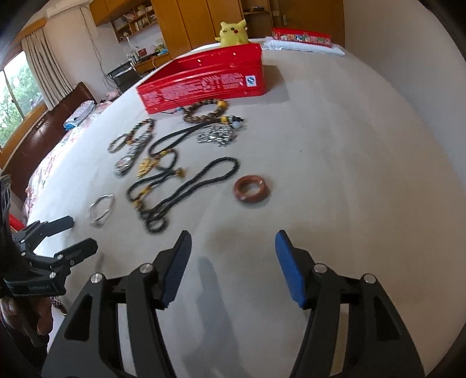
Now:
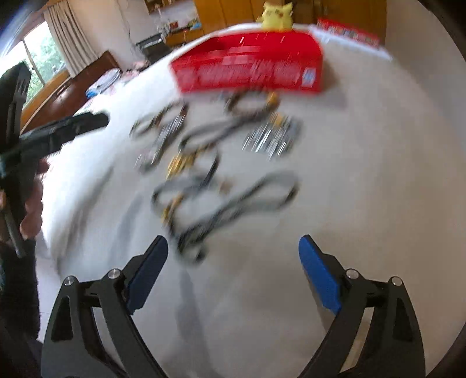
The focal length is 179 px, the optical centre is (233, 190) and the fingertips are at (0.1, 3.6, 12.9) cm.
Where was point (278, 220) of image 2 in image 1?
[223, 189]
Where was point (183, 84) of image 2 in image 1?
[149, 104]
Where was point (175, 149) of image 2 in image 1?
[144, 156]
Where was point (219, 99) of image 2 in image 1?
[179, 112]
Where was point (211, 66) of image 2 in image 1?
[170, 86]
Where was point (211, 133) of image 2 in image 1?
[171, 139]
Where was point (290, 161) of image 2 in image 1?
[234, 148]
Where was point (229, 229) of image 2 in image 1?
[185, 202]
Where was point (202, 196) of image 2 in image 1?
[164, 184]
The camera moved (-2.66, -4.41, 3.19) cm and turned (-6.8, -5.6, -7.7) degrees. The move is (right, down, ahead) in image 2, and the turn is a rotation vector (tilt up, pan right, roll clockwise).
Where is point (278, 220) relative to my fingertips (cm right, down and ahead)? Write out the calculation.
Match in image 1: (223, 189)
Lens distortion: small
Without the rotation = (223, 189) rotated by (6.8, 5.6, 7.7) degrees = (242, 168)
Parallax in y = 168 − 220 = -52 px
Pixels from centre = 168 − 190 = -22 px
Depth = (focal length × move down − pixels from centre × move ahead) / parallax = (179 × (-4.41) − (-22) × 3.19) / (-52) = (-789.39 − (-70.18)) / (-52) = -719.21 / (-52) = 13.8 cm
Right of the camera ≈ 3.6 cm
Down from the camera ≈ 2.4 cm
Offset = (right, down, depth) − fingertips = (3.6, 2.4, 13.8) − (0.1, 3.6, 12.9) = (3.5, -1.2, 0.9) cm
Would closing now pinch that exact spot? maybe
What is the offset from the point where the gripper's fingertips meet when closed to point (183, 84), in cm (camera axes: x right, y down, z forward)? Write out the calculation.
Match in image 1: (149, 104)
Lens distortion: too large to triangulate
Depth by eye ≈ 25.7 cm
Right of the camera ≈ -8.6 cm
Down from the camera ≈ -18.1 cm
Offset = (right, down, depth) − fingertips = (-8.6, -18.1, 25.7) − (0.1, 3.6, 12.9) = (-8.7, -21.7, 12.8) cm
Would closing now pinch that exact spot? no
